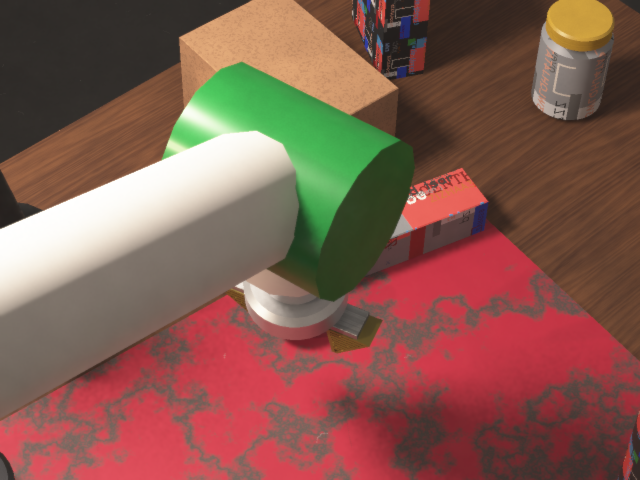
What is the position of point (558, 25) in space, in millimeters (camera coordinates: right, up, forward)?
(197, 177, 1260)

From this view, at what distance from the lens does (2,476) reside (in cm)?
103.9

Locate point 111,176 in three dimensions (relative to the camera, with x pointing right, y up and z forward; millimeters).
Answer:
(-173, 53, 1272)

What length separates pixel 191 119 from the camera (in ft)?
2.832

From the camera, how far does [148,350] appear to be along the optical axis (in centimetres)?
115.3

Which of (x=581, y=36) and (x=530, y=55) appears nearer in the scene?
(x=581, y=36)

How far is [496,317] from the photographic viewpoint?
118.0cm

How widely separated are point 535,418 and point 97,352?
486mm

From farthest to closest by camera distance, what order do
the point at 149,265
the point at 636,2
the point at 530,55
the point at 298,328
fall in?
the point at 636,2, the point at 530,55, the point at 298,328, the point at 149,265

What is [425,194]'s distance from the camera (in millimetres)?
1213

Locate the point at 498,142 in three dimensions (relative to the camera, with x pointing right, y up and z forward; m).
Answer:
(0.152, 0.083, 1.306)

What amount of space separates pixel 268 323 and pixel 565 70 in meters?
0.424

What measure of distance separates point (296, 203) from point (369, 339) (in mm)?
197

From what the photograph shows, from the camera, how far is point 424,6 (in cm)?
129.8

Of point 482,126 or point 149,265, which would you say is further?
point 482,126

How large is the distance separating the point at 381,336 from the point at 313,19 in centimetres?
28.6

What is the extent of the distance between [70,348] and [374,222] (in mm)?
246

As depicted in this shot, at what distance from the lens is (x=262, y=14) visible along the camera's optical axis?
128.0cm

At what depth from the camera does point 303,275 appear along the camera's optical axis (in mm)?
851

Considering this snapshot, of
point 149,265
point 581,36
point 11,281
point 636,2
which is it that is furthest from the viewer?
point 636,2

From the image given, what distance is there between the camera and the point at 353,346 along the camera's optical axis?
3.343 ft

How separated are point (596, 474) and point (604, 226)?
0.240 m

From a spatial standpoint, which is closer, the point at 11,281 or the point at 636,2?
the point at 11,281
